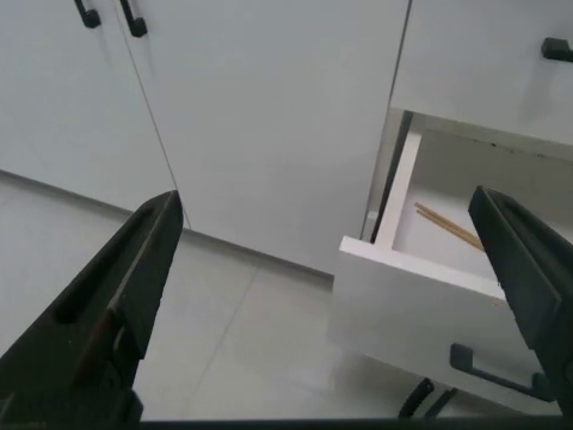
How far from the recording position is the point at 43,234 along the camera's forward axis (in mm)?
1010

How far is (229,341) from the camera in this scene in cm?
84.2

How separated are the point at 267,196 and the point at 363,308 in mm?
347

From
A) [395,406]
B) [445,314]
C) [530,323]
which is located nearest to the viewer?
[530,323]

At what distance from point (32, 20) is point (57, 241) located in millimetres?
570

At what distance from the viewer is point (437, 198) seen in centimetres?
61.5

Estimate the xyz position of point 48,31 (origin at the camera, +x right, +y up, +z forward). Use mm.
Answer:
(-363, 280, 604)

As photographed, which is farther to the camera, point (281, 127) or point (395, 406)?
point (395, 406)

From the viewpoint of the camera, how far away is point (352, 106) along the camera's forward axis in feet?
1.659

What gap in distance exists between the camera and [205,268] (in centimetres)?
94.6

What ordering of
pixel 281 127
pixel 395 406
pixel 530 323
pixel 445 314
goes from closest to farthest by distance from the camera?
pixel 530 323 → pixel 445 314 → pixel 281 127 → pixel 395 406

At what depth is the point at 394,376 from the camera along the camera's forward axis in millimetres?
786

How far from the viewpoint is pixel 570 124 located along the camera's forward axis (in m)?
0.419

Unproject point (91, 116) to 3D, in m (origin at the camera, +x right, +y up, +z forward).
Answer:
(-0.353, 0.179, 0.717)

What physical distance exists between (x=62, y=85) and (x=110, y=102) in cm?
9.5

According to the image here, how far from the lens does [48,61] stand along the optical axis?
2.139 ft

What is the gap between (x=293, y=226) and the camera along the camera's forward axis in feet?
2.432

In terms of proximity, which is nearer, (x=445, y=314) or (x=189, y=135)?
(x=445, y=314)

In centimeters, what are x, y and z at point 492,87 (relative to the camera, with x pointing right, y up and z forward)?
(22.9, 14.1, 42.3)

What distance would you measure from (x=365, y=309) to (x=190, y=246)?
663 mm

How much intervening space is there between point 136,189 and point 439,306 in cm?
68.8

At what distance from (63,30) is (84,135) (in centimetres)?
22.4
